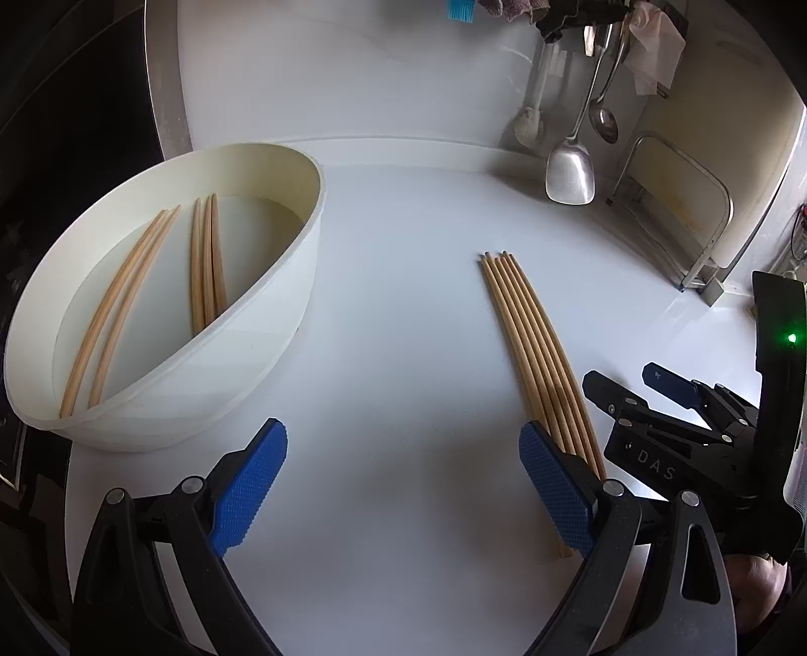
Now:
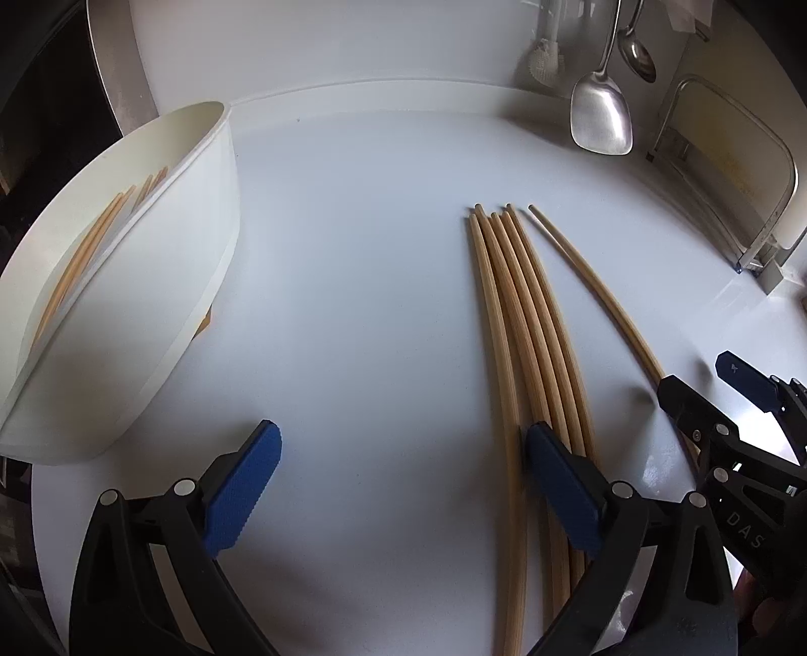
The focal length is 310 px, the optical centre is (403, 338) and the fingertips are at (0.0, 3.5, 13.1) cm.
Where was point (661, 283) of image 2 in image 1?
[615, 307]
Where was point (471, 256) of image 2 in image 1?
[488, 293]
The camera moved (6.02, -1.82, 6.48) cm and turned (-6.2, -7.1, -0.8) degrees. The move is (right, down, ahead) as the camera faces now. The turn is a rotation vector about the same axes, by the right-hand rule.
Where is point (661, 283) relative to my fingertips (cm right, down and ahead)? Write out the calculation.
Match in image 1: (615, 307)
Lens distortion: too large to triangulate
Estimated depth ≈ 15.8 cm
Right of the camera ≈ 18.1 cm
Down from the camera ≈ -3.8 cm
Offset = (right, down, depth) − fingertips = (18.1, -3.8, 15.8) − (0.0, 3.5, 13.1) = (18.1, -7.3, 2.7) cm
Between the fingers? no
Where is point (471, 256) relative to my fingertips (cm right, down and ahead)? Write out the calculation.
Match in image 1: (488, 293)
Lens distortion: small
Without the rotation = (488, 293) rotated by (6.2, 7.1, 0.8) degrees = (534, 257)
Shift in x = 534 − 471 = 63 px
Pixels from centre = 534 − 403 = 131 px
Depth = (focal length × move right − pixels from centre × move ahead) ÷ shift = (310 × 6.02 − 131 × 6.48) ÷ 63 = (1866.2 − 848.88) ÷ 63 = 1017.32 ÷ 63 = 16.1 cm
Right of the camera ≈ 3.7 cm
Down from the camera ≈ -4.4 cm
Offset = (right, down, depth) − fingertips = (3.7, -4.4, 16.1) − (0.0, 3.5, 13.1) = (3.7, -7.9, 3.0) cm
Between the fingers? no
